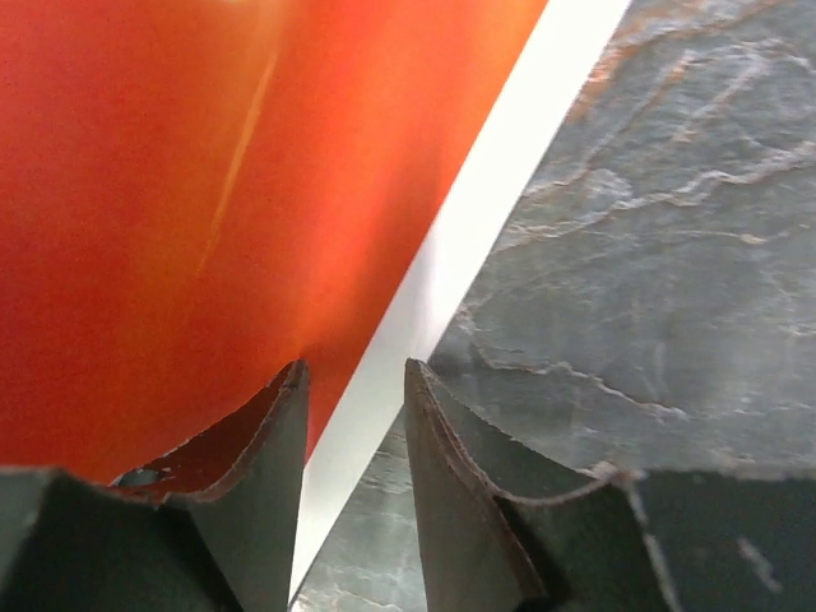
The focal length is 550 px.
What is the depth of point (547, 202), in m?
0.14
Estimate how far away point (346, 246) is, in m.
0.14
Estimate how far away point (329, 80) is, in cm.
13.5
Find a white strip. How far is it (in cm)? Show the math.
Pixel: (375, 400)
Opposite edges: (409, 269), (462, 299)
Span in pixels = √((462 − 409)² + (299 − 269)²) = 61 px
True span ≈ 1.6 cm
Distance from the camera = focal length × true span / span in pixels = 550 × 1.6 / 61 = 14.4 cm
